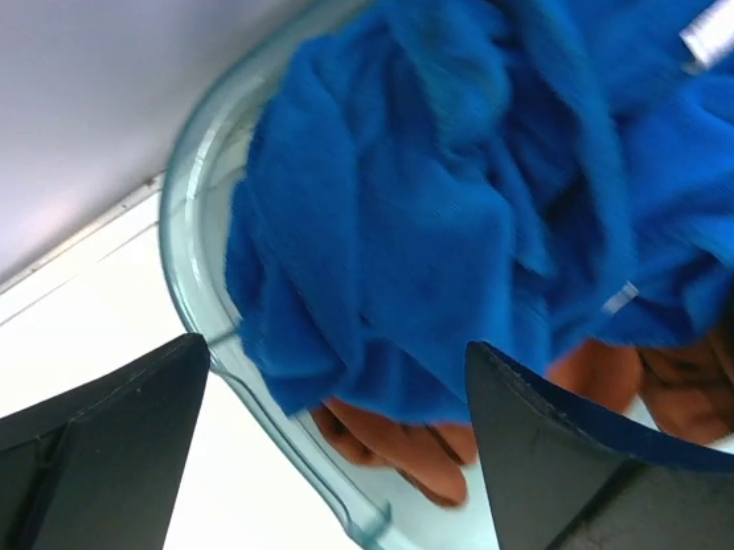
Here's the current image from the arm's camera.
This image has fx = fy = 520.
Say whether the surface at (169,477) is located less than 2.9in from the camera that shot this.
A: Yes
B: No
B: No
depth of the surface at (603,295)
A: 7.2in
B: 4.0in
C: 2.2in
A: 7.2in
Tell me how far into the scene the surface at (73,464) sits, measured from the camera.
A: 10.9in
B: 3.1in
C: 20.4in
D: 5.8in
B: 3.1in
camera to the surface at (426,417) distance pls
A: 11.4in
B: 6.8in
B: 6.8in
